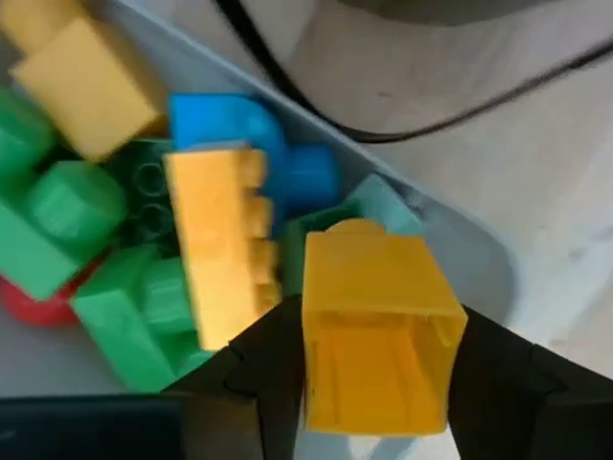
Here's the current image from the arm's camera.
Depth estimate for the spot at pixel [533, 364], please.
=> about 64 mm
Estimate the camera's range to the spot at pixel [462, 375].
=> about 79 mm
How far is the spot at pixel [580, 95] from where the picture was taken?
=> about 175 mm
Depth of the spot at pixel [549, 91] from the viewer?
=> about 174 mm
The spot at pixel [580, 95] from the spot at pixel [462, 375], distance?
=> about 158 mm
Is the spot at pixel [494, 225] located more distant from the camera compared to the spot at pixel [222, 156]? Return a boolean.
=> true
Give the 3D distance separating the spot at pixel [549, 91] and the spot at pixel [494, 225].
=> about 64 mm
What's the z-distance of the spot at pixel [372, 51] from the camera?
=> about 170 mm
